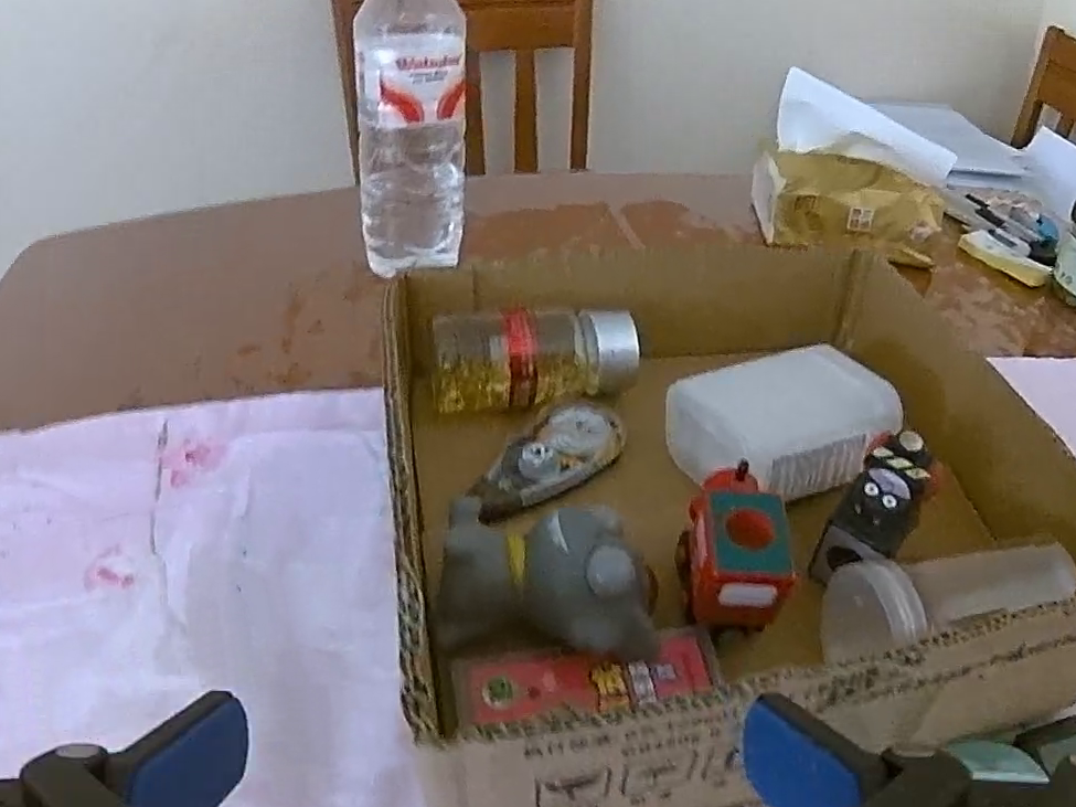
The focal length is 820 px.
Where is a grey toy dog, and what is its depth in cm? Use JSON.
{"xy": [575, 581], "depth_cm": 25.2}
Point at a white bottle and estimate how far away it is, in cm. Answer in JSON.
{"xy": [409, 22], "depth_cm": 40.1}
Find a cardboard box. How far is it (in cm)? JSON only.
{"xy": [551, 779], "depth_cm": 20.5}
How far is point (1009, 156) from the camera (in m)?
1.077
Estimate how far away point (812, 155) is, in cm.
52.9
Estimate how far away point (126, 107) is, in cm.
109.0
